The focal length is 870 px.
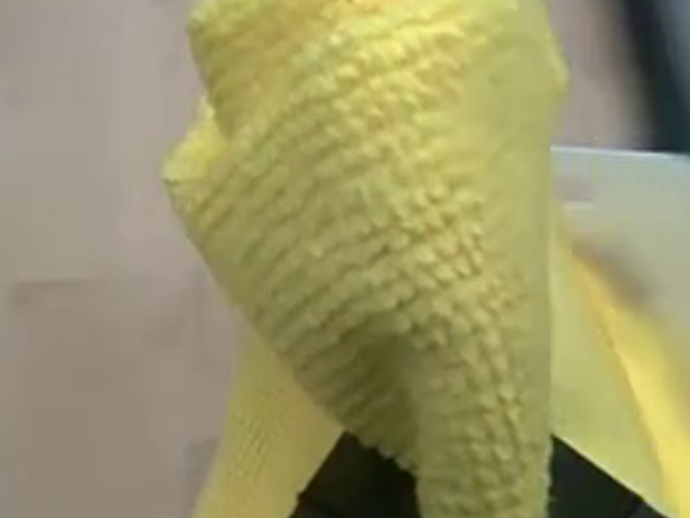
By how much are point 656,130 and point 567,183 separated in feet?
0.35

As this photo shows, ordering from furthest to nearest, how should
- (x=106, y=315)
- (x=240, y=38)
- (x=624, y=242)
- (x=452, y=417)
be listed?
(x=106, y=315) > (x=624, y=242) > (x=240, y=38) > (x=452, y=417)

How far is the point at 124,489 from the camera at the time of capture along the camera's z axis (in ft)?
0.99

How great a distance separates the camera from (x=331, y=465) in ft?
0.27

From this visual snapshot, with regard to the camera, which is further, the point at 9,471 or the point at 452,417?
the point at 9,471

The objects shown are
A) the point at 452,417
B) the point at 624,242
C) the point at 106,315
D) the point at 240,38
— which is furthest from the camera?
the point at 106,315

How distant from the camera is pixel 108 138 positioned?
0.36 metres

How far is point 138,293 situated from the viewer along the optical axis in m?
0.33

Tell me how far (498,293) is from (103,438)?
26.4cm

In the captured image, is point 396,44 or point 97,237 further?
point 97,237

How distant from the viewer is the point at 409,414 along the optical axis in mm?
78

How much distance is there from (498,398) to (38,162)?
31.8 cm

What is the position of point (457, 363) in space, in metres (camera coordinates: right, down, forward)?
(0.009, 0.009, 0.073)

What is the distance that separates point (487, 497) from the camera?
0.237 feet

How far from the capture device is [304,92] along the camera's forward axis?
0.245 ft

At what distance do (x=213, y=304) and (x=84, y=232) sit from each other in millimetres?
59

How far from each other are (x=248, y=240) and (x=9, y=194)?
29.7 cm

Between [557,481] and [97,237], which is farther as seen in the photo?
[97,237]

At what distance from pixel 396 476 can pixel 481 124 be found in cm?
3.3

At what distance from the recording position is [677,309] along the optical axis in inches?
10.52

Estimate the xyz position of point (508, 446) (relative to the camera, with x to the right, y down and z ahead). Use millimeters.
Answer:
(14, 16, 72)

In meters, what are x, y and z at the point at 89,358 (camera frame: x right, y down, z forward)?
(-0.094, 0.037, 0.322)

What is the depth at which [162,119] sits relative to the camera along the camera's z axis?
368 mm
